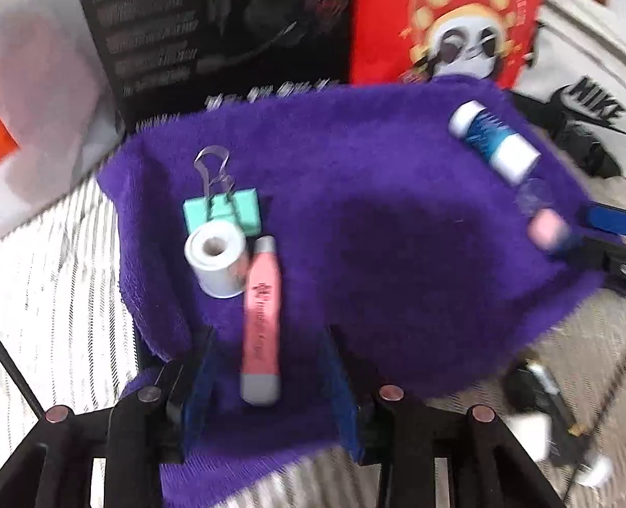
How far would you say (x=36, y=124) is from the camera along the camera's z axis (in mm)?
135

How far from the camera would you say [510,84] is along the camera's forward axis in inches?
11.61

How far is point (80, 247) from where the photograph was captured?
18.0 centimetres

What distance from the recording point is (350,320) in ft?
0.529

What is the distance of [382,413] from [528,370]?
120mm

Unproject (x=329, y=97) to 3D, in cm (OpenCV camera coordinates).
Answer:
(1.6, -11.8, 21.9)

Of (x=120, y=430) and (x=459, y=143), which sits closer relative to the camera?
(x=120, y=430)

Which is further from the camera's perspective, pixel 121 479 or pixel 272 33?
pixel 272 33

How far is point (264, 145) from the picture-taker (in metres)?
0.217

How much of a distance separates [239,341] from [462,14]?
32.2 cm

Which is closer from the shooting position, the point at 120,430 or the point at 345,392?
the point at 120,430

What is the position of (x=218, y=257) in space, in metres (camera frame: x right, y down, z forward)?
(-0.044, 0.002, 0.143)

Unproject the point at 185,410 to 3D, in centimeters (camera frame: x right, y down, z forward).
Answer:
(-3.1, 4.0, 6.8)

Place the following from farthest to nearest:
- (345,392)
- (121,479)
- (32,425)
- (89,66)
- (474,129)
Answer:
1. (474,129)
2. (89,66)
3. (32,425)
4. (345,392)
5. (121,479)

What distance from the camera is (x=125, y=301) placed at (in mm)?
124

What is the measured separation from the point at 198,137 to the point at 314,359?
16.3 cm

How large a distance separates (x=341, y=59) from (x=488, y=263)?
0.205 m

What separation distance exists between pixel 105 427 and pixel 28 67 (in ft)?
0.674

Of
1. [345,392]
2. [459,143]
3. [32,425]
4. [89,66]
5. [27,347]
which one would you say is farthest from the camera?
[459,143]

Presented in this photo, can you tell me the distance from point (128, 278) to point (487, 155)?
26.8cm

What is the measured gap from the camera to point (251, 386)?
0.129m

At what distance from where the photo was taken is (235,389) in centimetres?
13.8

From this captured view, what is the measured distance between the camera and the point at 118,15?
0.141 meters
